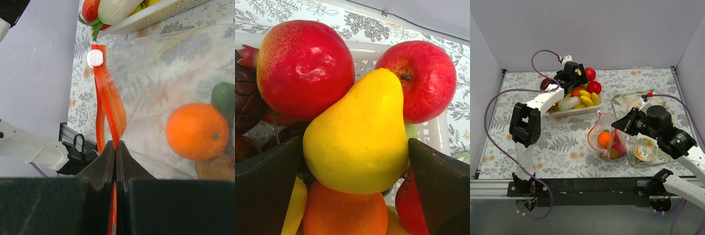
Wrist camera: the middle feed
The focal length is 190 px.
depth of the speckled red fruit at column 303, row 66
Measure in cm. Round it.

Roughly 12 centimeters from the viewpoint.

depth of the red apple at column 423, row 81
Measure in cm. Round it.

Roughly 16 centimeters from the viewpoint.

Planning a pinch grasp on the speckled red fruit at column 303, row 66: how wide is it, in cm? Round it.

Close to 7 centimeters.

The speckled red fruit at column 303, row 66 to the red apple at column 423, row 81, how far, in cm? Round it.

Close to 10 centimeters.

